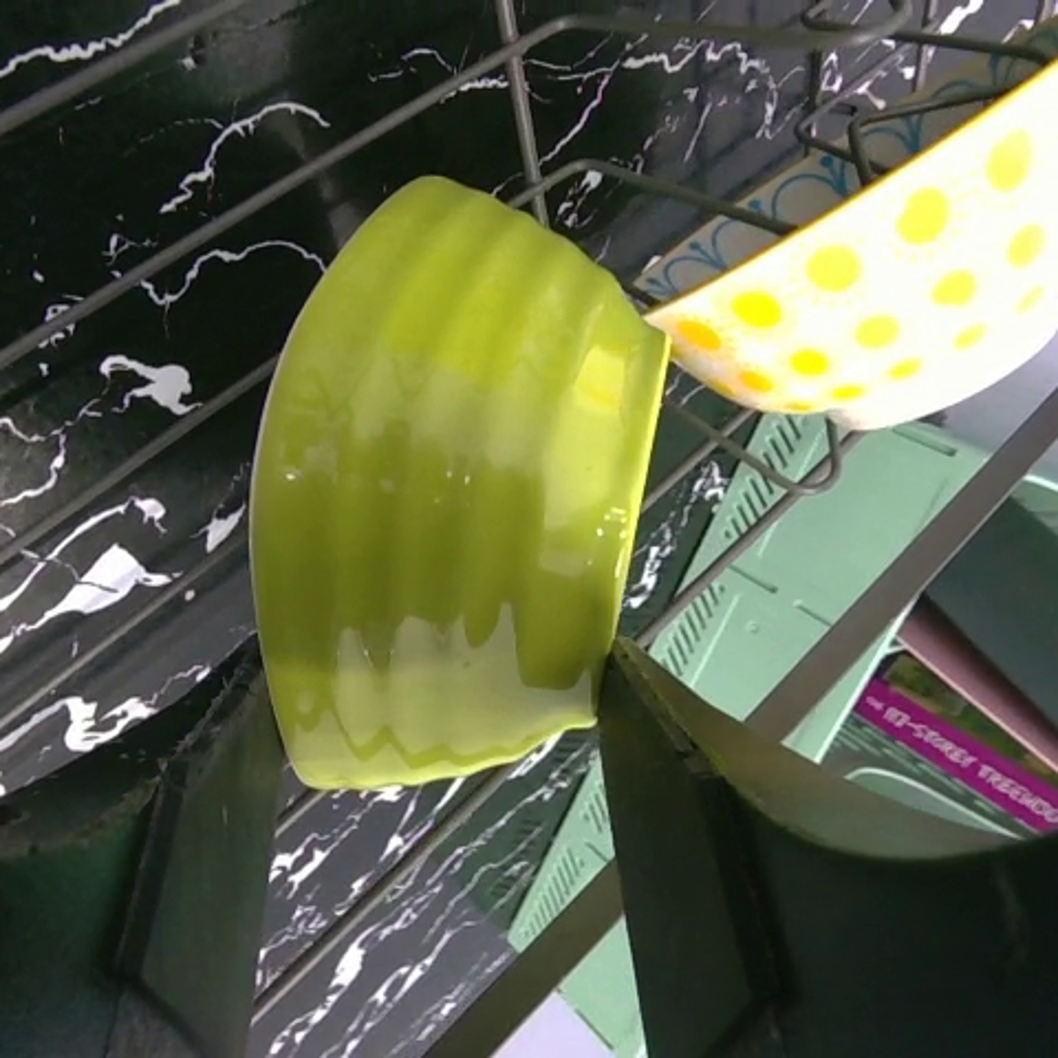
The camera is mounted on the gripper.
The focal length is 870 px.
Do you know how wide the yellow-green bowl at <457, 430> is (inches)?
2.0 inches
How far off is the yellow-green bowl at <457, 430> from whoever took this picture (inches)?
4.4 inches
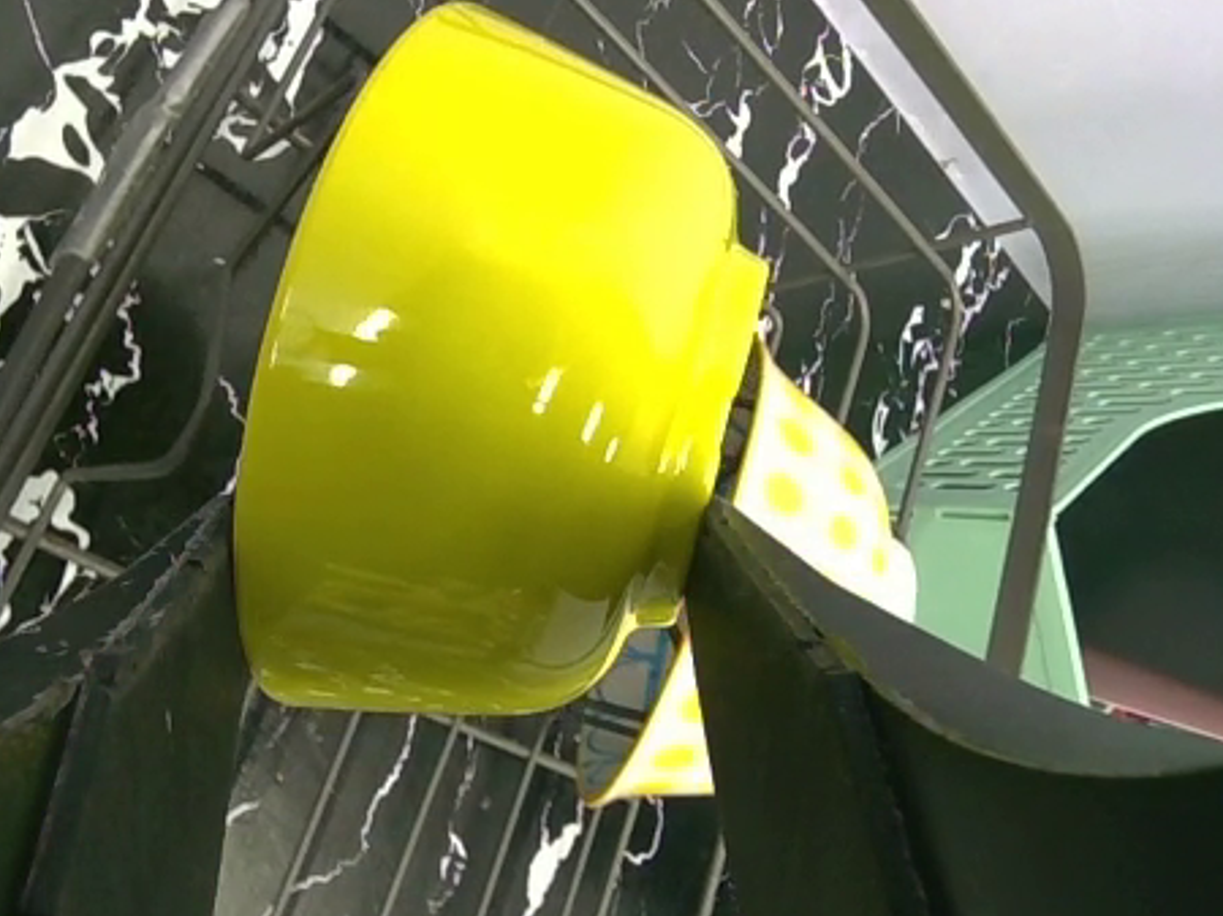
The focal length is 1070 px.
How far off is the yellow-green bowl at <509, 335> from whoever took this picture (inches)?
4.7 inches
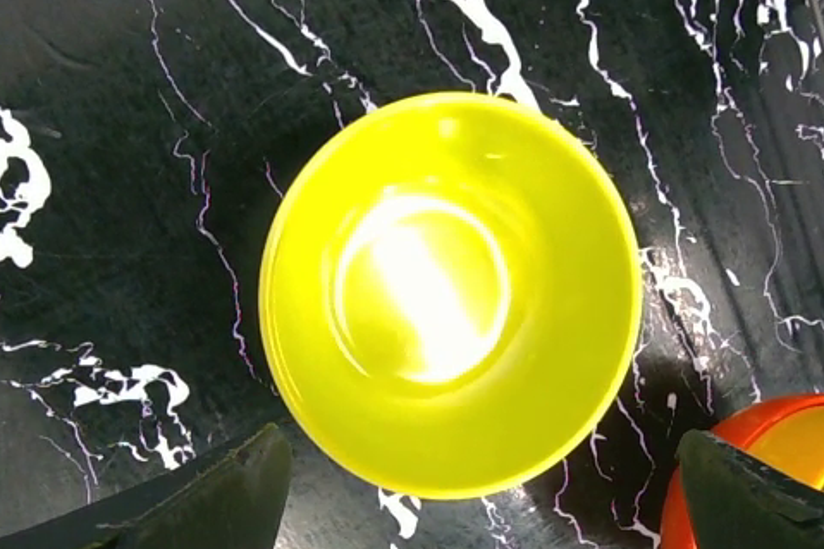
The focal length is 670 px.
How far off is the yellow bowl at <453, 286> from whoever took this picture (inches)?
9.0 inches
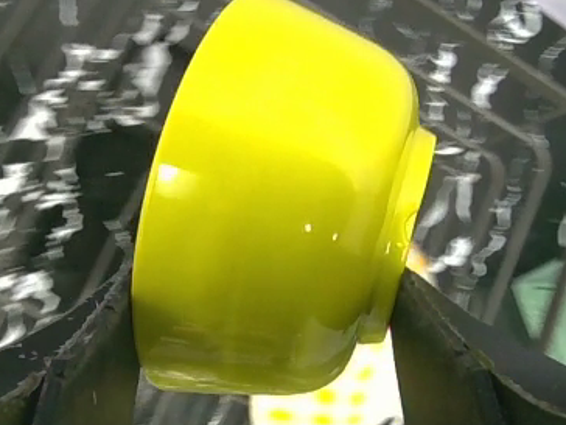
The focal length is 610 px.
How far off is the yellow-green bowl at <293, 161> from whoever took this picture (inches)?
4.7 inches
